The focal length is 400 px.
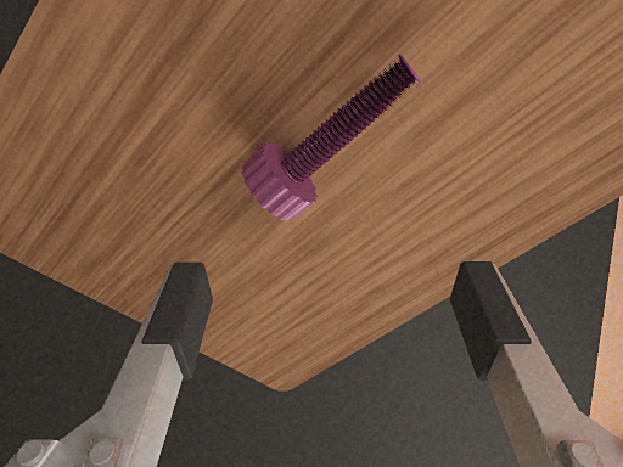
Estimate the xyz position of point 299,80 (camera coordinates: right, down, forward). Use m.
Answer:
(-0.007, -0.091, 0.237)

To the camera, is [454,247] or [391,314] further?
[391,314]

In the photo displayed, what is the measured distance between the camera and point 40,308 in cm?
35.2

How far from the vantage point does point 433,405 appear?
474 millimetres

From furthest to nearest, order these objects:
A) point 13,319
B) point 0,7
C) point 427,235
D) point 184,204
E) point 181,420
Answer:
1. point 181,420
2. point 13,319
3. point 427,235
4. point 184,204
5. point 0,7

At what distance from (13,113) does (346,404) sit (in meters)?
0.42

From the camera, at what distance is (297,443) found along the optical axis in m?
0.52

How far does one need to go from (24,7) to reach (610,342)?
2.10 meters

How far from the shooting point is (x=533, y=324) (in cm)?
38.5

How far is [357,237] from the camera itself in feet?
1.02

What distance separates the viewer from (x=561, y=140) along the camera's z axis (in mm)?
266

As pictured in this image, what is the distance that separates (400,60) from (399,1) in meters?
0.04

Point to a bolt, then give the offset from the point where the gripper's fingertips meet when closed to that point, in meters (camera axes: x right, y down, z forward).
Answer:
[291,172], offset (-0.019, -0.053, 0.104)

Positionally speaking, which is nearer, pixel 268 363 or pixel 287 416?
pixel 268 363

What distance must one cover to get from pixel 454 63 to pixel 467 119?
3.8 cm

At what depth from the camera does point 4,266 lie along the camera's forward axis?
0.32 m

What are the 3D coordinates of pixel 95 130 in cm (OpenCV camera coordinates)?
(-13.8, -6.6, 25.3)

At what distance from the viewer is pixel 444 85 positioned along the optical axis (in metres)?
0.24
